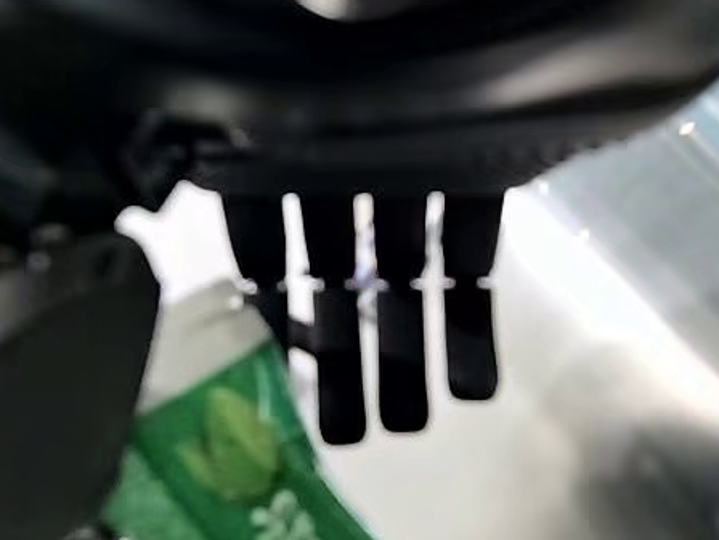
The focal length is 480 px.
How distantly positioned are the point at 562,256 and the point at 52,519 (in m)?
0.21

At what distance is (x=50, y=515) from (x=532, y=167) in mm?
83

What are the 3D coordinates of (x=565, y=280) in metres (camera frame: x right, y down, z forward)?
(0.092, 0.005, 0.212)

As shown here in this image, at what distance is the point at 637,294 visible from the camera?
19.0 cm

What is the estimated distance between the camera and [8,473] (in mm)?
61

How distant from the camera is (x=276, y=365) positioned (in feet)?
0.30

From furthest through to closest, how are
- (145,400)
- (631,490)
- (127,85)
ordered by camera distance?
(631,490)
(145,400)
(127,85)

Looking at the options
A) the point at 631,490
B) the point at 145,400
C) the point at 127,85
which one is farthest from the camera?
the point at 631,490

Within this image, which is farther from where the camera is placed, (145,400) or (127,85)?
(145,400)

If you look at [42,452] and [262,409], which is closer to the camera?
[42,452]

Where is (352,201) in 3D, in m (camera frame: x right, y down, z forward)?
(-0.001, -0.014, 0.100)

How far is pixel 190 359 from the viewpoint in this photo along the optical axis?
84mm

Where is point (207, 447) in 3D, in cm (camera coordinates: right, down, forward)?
(-2.8, 3.3, 8.9)

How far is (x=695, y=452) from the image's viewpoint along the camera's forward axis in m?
0.15

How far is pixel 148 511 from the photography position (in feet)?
0.29

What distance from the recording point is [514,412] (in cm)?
18.7

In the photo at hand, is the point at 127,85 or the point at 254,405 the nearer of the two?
the point at 127,85

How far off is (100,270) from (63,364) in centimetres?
1.2

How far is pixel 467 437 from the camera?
190 mm

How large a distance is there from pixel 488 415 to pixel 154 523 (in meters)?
0.14

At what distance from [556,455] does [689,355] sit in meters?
0.06

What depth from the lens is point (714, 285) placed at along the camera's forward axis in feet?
0.57
